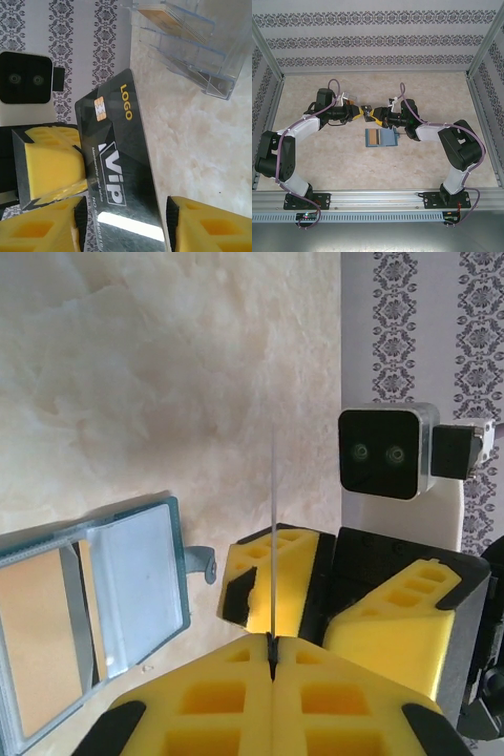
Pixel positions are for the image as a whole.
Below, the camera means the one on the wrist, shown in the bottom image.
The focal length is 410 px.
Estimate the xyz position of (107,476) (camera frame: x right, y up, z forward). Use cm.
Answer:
(-8.8, 1.7, 25.5)

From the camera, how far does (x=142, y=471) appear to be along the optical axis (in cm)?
28.0

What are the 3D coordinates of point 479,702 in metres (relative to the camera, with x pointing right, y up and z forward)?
(0.138, -0.121, 0.241)

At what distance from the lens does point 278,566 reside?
16.8 centimetres

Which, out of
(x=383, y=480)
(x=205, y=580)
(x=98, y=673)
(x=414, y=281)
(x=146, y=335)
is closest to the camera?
(x=383, y=480)

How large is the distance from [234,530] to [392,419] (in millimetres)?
234

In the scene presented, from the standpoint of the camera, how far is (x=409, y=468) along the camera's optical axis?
0.593ft

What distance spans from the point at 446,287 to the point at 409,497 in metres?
0.606

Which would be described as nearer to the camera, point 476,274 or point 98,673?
point 98,673

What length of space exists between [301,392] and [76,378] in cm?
33.9

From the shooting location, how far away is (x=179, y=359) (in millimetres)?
308

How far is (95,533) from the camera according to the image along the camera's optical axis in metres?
0.236

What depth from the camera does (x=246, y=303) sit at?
391mm

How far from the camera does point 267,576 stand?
0.527ft

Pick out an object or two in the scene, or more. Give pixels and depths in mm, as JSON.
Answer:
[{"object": "orange card", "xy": [35, 641], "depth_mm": 207}]

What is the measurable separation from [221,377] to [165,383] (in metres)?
0.077

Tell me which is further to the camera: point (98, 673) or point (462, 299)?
point (462, 299)

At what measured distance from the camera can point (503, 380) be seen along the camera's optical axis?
614mm
